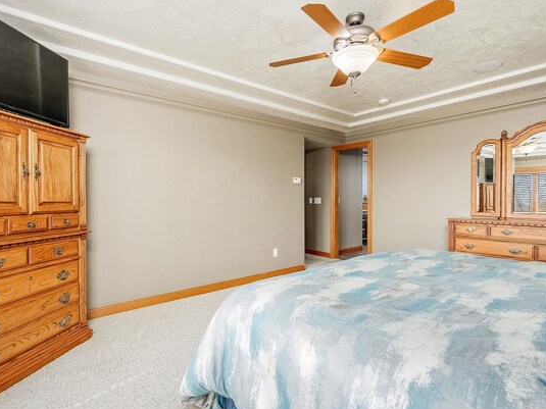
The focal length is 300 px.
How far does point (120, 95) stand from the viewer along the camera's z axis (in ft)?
10.1

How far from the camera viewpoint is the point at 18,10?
211 cm

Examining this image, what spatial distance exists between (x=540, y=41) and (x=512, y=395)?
10.0 feet

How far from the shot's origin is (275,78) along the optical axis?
3.28m

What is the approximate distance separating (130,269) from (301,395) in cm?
267

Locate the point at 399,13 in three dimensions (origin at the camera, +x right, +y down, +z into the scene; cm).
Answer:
(92, -138, 212)

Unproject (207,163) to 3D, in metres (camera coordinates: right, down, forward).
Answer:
(-0.84, -0.53, 3.78)

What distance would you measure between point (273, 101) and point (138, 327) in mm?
3061

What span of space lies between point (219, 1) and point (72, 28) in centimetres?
125

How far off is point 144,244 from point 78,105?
1536mm

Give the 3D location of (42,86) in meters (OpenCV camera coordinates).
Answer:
(-1.77, -0.91, 2.25)

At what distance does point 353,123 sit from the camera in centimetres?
507

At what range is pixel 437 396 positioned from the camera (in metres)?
0.79

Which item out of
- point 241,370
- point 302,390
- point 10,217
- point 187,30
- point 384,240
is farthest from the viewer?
point 384,240

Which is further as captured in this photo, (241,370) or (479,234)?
(479,234)

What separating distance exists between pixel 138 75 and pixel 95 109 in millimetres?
548

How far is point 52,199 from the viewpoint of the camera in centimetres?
218

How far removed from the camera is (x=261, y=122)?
14.2 ft

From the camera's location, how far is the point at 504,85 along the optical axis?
11.1ft

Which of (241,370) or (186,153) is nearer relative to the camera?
(241,370)

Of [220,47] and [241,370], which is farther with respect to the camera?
[220,47]

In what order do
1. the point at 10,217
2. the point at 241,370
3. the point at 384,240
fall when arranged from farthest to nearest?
the point at 384,240
the point at 10,217
the point at 241,370

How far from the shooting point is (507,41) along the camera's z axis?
249 centimetres
